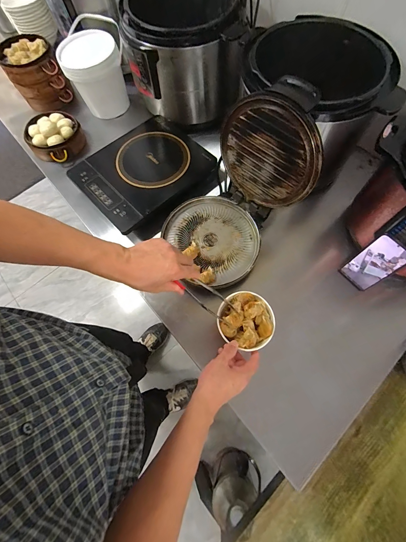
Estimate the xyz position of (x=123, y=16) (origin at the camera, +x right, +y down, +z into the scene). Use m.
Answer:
(-0.215, -0.692, 0.627)

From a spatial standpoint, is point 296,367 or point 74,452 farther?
point 296,367

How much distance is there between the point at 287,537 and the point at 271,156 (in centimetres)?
76.6

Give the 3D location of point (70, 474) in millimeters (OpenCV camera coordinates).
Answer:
(-128, 192, 274)

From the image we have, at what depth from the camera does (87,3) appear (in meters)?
0.708

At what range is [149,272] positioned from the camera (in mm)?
421

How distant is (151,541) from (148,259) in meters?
0.343

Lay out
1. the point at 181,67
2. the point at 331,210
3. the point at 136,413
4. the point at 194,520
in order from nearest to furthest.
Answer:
the point at 136,413 → the point at 181,67 → the point at 331,210 → the point at 194,520

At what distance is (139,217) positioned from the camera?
0.659 m

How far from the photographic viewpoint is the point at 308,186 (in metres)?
0.521

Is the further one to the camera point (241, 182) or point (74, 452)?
point (241, 182)

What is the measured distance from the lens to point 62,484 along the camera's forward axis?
266 mm

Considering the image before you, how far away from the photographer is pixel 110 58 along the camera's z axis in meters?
0.692

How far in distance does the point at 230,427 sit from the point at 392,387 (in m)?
0.842

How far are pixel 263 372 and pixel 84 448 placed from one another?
0.457 meters

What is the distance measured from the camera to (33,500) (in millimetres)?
238

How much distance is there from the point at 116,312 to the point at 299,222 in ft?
3.533

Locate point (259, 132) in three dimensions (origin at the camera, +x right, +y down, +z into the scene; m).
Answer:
(0.120, -0.297, 0.511)

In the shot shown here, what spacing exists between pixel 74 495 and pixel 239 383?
28.1 cm

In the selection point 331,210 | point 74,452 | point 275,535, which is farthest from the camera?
point 331,210

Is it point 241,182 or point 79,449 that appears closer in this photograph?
point 79,449

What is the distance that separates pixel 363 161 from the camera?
0.744m

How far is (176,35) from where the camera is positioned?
56.8 centimetres
